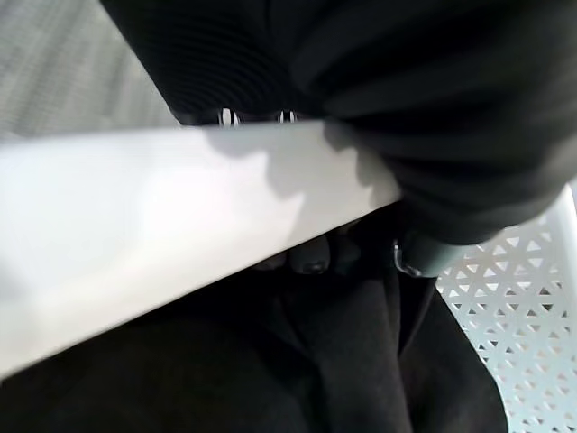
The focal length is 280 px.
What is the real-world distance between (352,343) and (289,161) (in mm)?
62

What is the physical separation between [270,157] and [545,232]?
180mm

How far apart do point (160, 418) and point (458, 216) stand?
9.7 cm

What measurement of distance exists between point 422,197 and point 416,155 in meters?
0.015

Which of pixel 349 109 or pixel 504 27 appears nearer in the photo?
pixel 504 27

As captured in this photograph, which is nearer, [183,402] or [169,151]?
[169,151]

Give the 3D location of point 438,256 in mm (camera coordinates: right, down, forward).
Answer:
(47, 8, 92)

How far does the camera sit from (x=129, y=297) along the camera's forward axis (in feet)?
0.177

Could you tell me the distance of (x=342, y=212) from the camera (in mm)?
76

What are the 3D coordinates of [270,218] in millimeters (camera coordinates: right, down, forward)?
(-6, -3, 67)

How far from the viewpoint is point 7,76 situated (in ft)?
1.849

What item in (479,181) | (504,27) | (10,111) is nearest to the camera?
(504,27)

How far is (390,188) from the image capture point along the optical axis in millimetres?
84

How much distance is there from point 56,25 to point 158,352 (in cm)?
94.8

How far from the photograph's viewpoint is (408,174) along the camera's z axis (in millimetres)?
72

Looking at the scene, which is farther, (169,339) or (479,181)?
(169,339)

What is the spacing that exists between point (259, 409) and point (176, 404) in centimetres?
2.4

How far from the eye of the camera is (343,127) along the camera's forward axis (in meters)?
0.072

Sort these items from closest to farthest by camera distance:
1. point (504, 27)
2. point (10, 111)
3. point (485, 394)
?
point (504, 27) < point (485, 394) < point (10, 111)

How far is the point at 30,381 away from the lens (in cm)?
6.6

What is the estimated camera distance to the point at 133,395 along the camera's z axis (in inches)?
3.10

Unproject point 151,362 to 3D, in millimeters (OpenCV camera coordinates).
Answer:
(-43, 39, 85)

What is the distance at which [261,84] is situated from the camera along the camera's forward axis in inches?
2.73
